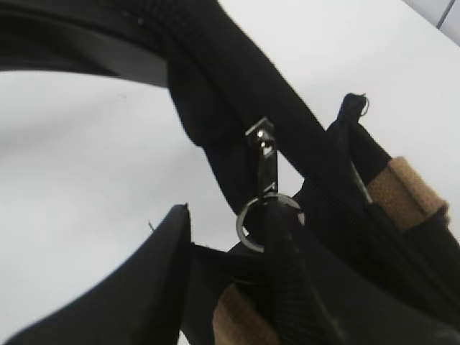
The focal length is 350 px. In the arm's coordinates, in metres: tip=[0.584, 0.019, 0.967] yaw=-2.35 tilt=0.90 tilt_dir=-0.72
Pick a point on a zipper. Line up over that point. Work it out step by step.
Zipper: pixel (267, 162)
Spot straight below the gripper: (241, 297)
Error right in the picture ≈ 0.014 m
Error up in the picture ≈ 0.015 m
Picture right, in the arm's axes = (cos(yaw), sin(yaw)) = (cos(-2.35), sin(-2.35)) = (-0.703, -0.711)
Picture up, in the arm's axes = (-sin(yaw), cos(yaw)) = (0.711, -0.703)
Move = error right × picture right + error up × picture up = 0.014 × (-0.703, -0.711) + 0.015 × (0.711, -0.703) = (0.001, -0.020) m
Target = tip + move = (0.584, 0.019) + (0.001, -0.020) = (0.585, -0.001) m
Distance to move = √(0.001² + (-0.020)²) = 0.02002 m
Lined up to begin with (within 0.02 m)? 0.02002 ≥ 0.02, so no
